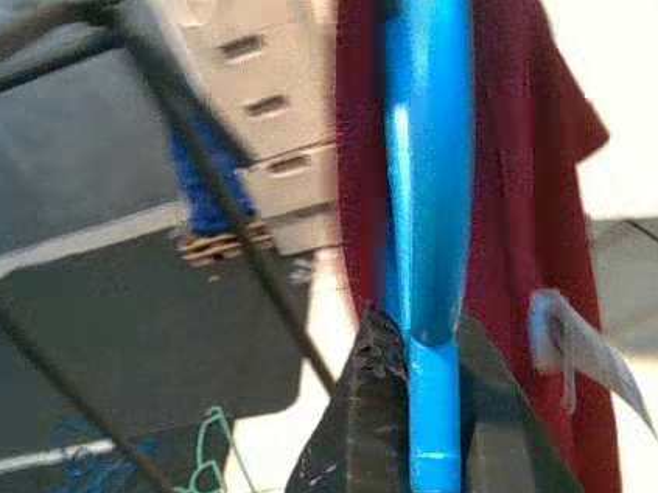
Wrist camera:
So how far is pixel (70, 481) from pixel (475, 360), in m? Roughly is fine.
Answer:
They're about 1.43 m apart.
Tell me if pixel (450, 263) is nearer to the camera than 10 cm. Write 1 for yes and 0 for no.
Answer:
1
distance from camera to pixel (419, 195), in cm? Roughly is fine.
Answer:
7 cm, roughly.
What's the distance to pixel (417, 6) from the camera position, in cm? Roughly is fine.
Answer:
Close to 7 cm.
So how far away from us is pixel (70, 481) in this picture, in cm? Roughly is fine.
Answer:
Roughly 130 cm from the viewpoint.
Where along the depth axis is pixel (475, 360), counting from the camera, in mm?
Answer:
About 78 mm from the camera.
